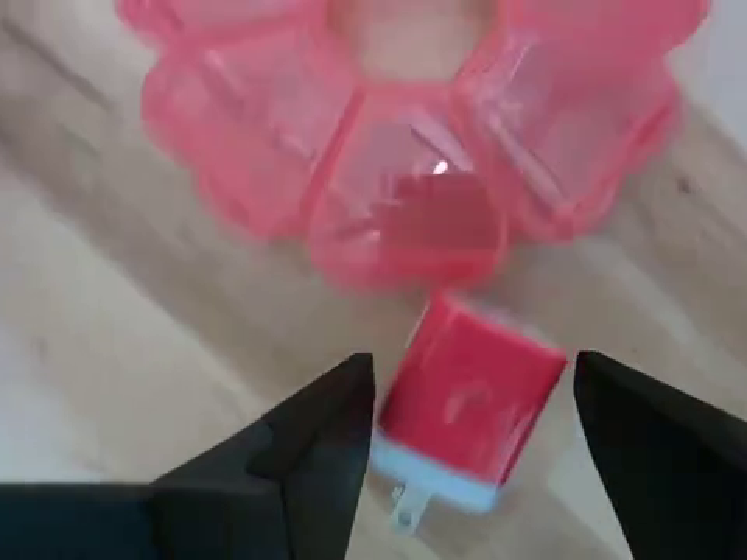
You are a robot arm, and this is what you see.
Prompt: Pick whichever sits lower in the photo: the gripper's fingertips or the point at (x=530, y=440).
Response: the point at (x=530, y=440)

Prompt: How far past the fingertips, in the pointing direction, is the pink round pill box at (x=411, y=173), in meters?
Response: 0.019 m

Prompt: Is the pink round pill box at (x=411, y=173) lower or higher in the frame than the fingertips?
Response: higher

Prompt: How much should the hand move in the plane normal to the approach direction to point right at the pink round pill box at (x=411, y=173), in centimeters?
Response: 1.4 cm left and 3.9 cm up

